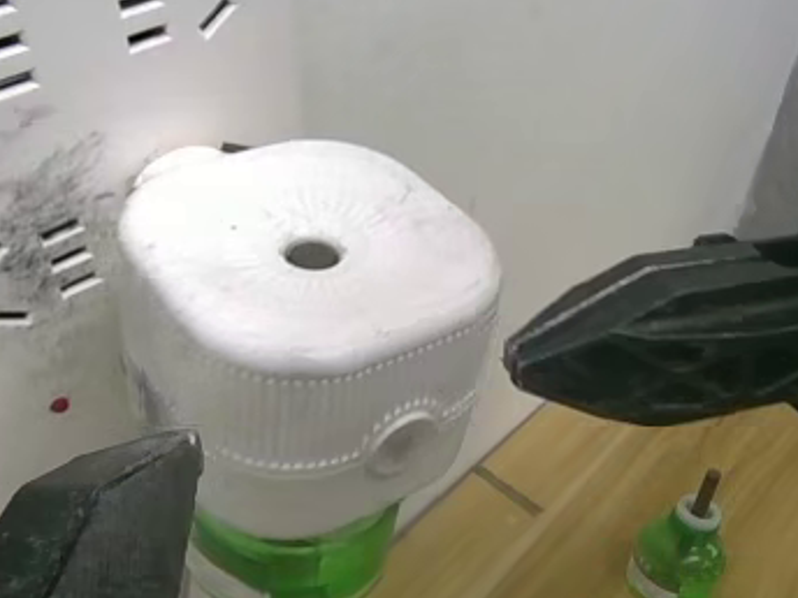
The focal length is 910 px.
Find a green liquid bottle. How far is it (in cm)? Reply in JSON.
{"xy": [678, 562], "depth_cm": 41.9}
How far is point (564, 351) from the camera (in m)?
0.144
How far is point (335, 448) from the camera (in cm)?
13.7
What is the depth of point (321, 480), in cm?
14.1
